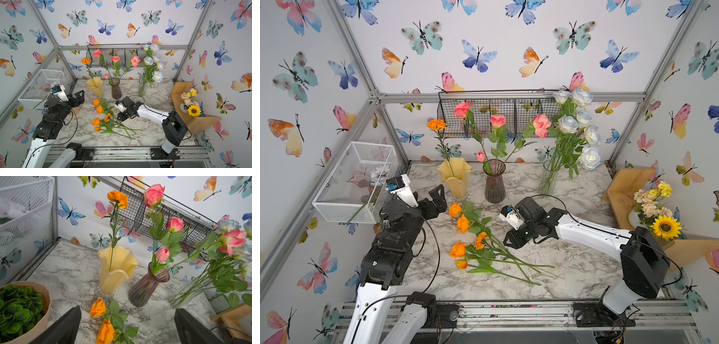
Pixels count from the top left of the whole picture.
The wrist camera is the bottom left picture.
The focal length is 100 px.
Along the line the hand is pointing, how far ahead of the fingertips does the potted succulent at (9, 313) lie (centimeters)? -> About 8.4 cm, forward only.
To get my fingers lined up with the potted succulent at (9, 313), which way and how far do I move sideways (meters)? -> That's 0.263 m to the left.
